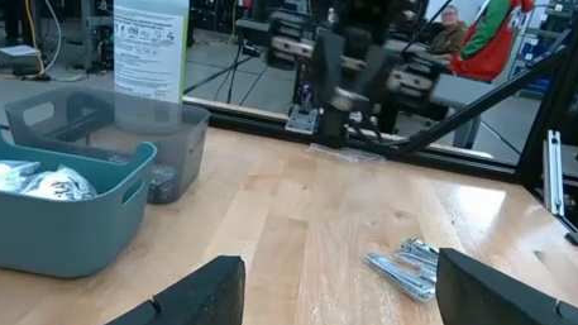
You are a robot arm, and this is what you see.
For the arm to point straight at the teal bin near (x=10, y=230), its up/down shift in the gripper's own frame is 7.2 cm down.
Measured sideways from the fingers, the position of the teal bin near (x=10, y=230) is 22.2 cm left.
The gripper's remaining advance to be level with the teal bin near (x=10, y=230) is 17.0 cm.
